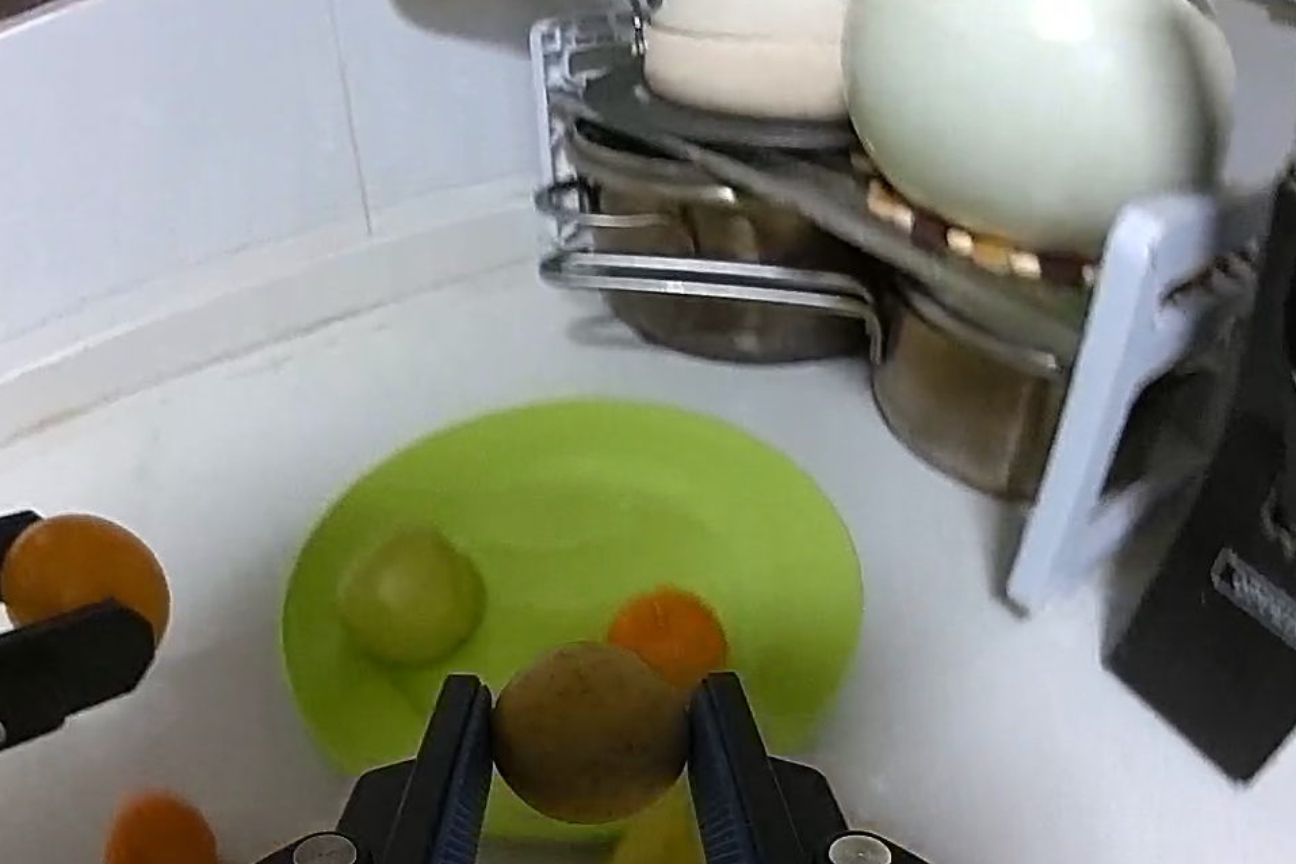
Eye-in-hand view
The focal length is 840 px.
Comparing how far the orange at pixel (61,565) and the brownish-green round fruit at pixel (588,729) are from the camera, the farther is the orange.
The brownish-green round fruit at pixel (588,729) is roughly 2.7 centimeters across.
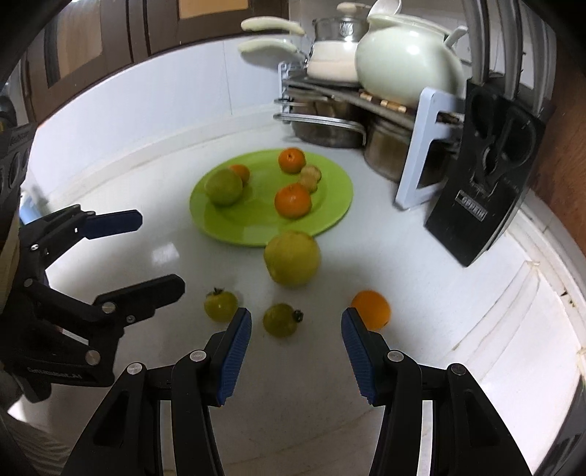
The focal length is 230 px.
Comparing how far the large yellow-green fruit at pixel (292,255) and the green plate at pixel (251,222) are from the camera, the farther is the green plate.
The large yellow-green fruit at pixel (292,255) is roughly 4.9 centimeters across.
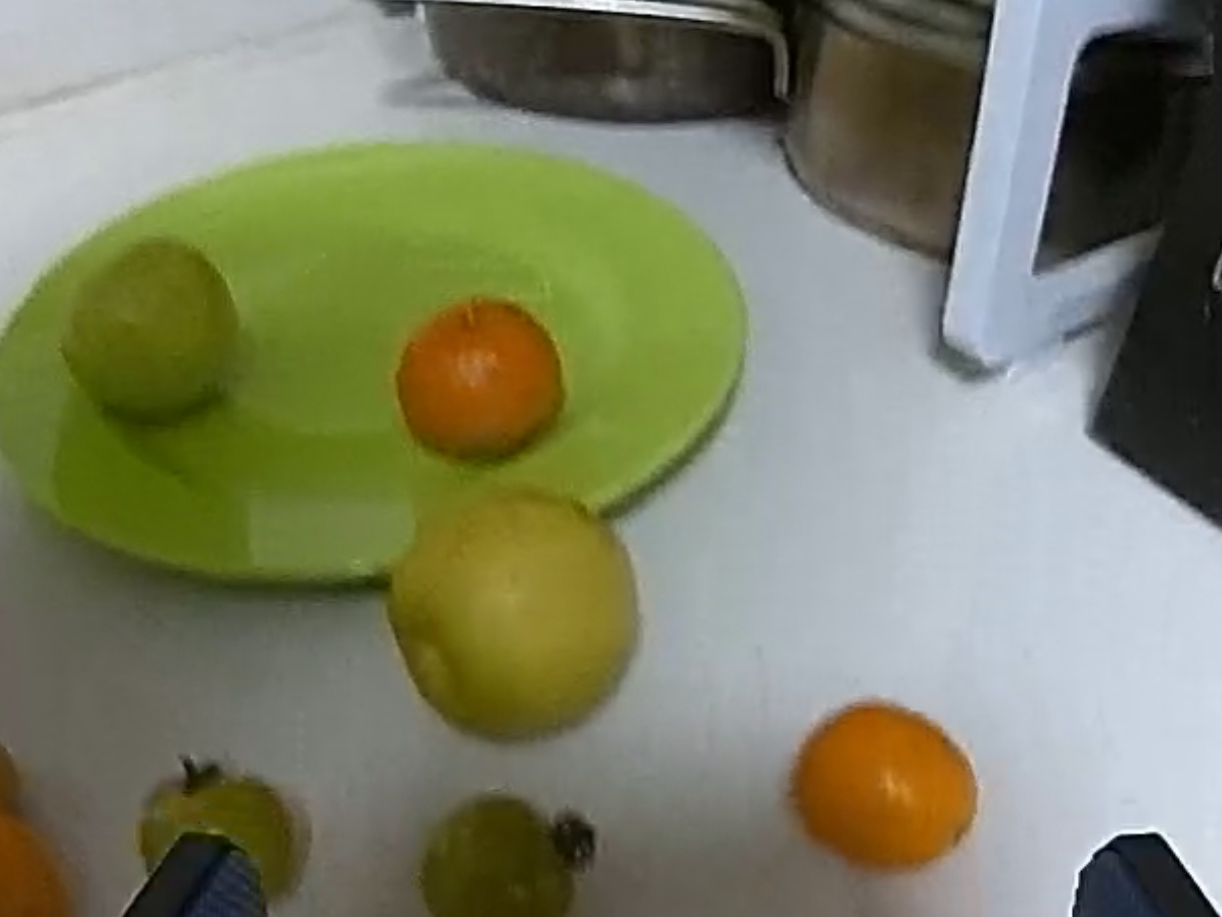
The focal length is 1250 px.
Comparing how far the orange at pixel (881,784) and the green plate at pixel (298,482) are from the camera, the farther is the green plate.
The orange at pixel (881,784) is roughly 3.5 centimeters across.
